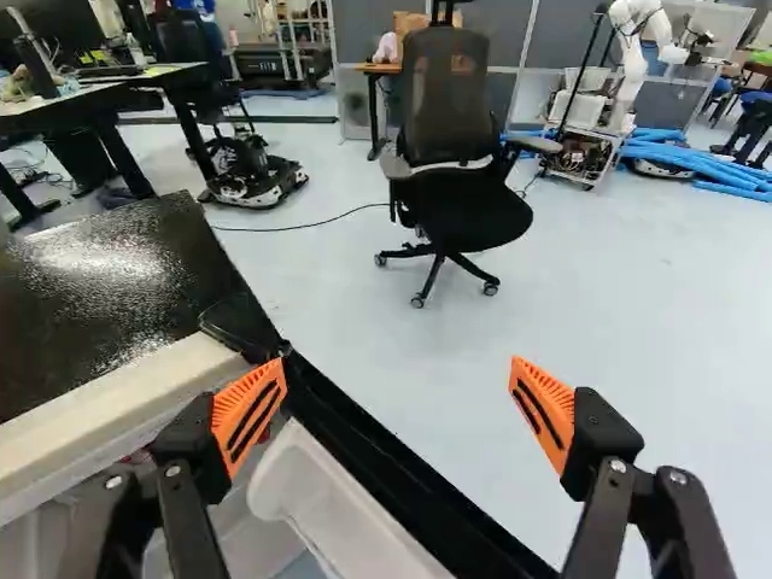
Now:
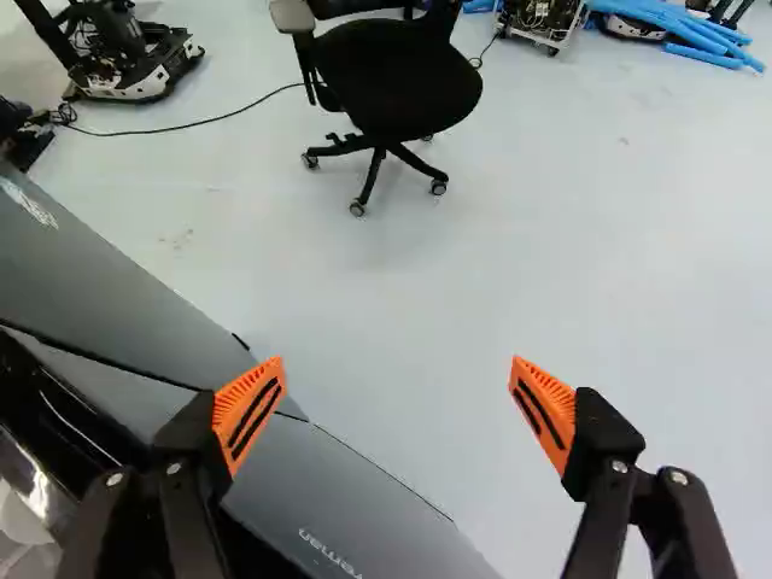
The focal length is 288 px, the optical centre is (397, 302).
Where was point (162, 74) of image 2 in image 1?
[277, 191]
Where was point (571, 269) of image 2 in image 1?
[625, 375]
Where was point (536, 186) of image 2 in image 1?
[581, 294]
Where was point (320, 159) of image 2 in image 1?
[389, 260]
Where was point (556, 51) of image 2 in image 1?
[591, 187]
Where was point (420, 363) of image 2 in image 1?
[472, 454]
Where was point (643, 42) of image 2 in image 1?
[672, 180]
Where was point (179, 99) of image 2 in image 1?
[286, 209]
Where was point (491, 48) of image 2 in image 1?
[533, 184]
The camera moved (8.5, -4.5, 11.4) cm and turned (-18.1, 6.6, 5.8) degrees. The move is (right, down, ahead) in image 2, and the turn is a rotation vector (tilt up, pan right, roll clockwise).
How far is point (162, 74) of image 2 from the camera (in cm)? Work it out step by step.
Match in image 1: (277, 191)
Lens distortion: too large to triangulate
Depth by eye ≈ 150.8 cm
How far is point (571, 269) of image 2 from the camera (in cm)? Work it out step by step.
Match in image 1: (625, 375)
Lens distortion: small
With the camera's turn undone = (625, 375) rotated by (18.1, -6.6, -5.8) degrees = (573, 261)
Parallax in y = 261 - 269 = -8 px, too small to triangulate
Depth by eye ≈ 113.3 cm
